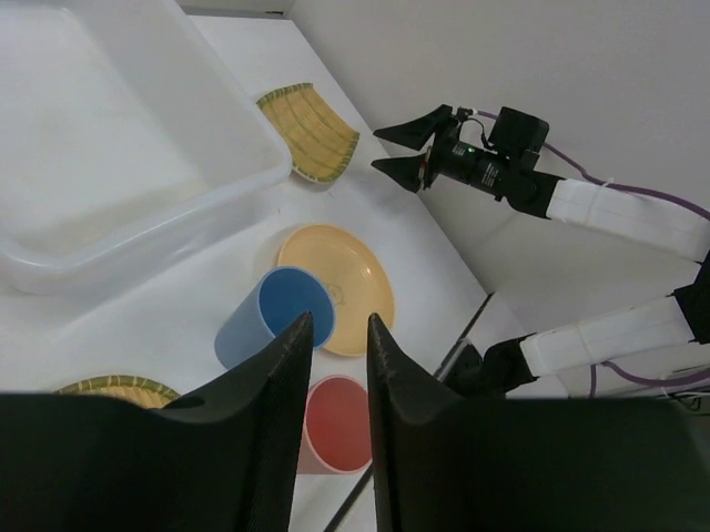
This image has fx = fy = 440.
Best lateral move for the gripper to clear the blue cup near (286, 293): right.
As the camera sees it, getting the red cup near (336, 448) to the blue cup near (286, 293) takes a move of 5.3 centimeters to the left, 15.5 centimeters up and 1.9 centimeters forward.
